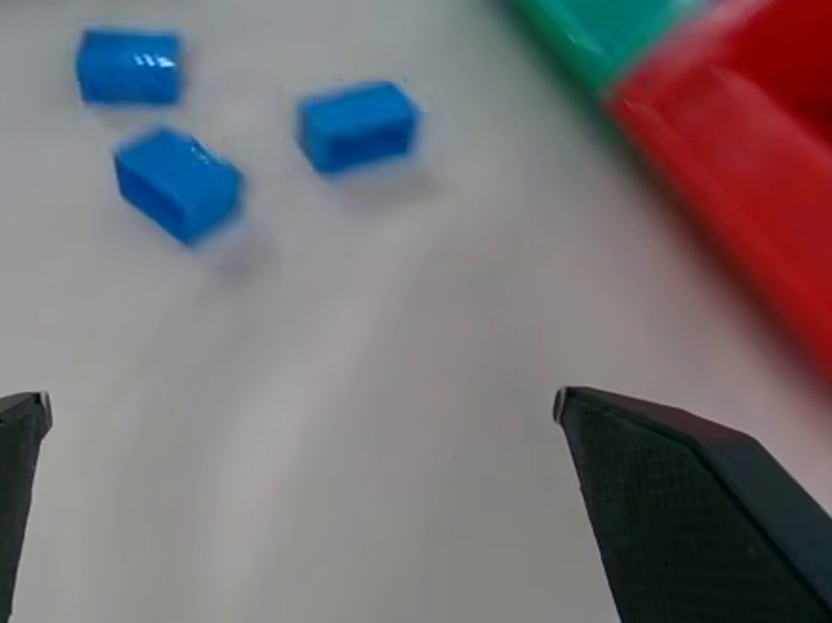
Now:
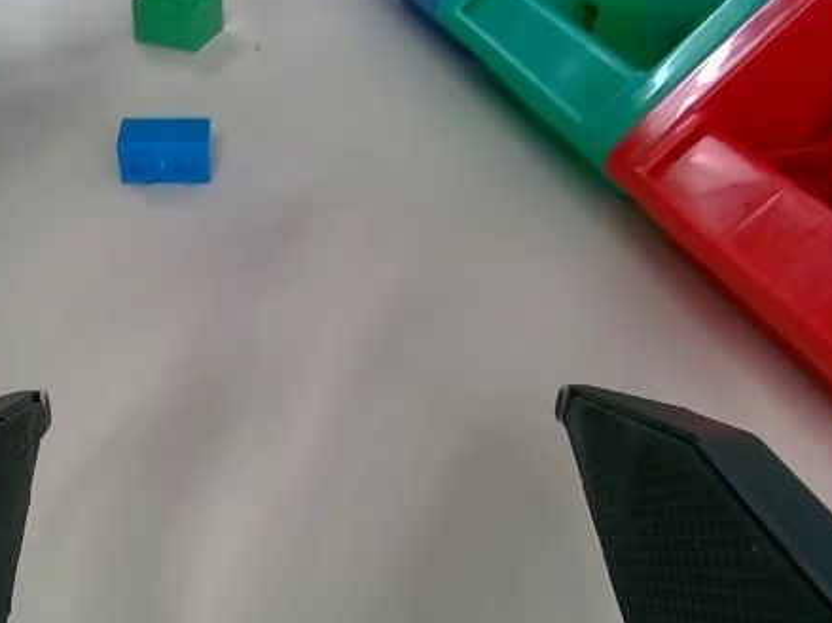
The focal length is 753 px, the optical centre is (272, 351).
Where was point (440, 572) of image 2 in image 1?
[362, 557]
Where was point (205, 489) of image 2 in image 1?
[126, 452]
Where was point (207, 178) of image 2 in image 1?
[175, 101]
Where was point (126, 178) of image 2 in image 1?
[86, 97]
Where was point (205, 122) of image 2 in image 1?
[174, 39]
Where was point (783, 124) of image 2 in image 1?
[823, 58]
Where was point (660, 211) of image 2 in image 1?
[664, 158]
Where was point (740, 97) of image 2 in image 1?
[772, 26]
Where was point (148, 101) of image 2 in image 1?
[125, 8]
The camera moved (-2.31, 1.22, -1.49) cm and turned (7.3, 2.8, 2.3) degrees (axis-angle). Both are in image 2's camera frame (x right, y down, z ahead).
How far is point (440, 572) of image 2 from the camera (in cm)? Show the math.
In image 1: (362, 557)
Lens distortion: small
Without the rotation = (362, 557) rotated by (-7.3, -2.8, -2.3) degrees = (338, 660)
Shift in x = 338 - 440 = -102 px
Pixels from centre = 338 - 272 = 66 px
Depth = (focal length × move right - pixels from centre × move ahead) / shift = (753 × (-2.31) - 66 × (-1.49)) / (-102) = (-1739.43 - (-98.34)) / (-102) = -1641.09 / (-102) = 16.1 cm
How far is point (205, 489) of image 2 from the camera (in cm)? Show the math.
In image 1: (126, 452)
Lens distortion: small
Without the rotation = (126, 452) rotated by (-7.3, -2.8, -2.3) degrees = (89, 560)
Shift in x = 89 - 205 = -116 px
Pixels from centre = 89 - 272 = -183 px
Depth = (focal length × move right - pixels from centre × move ahead) / shift = (753 × (-2.31) - (-183) × (-1.49)) / (-116) = (-1739.43 - 272.67) / (-116) = -2012.1 / (-116) = 17.3 cm
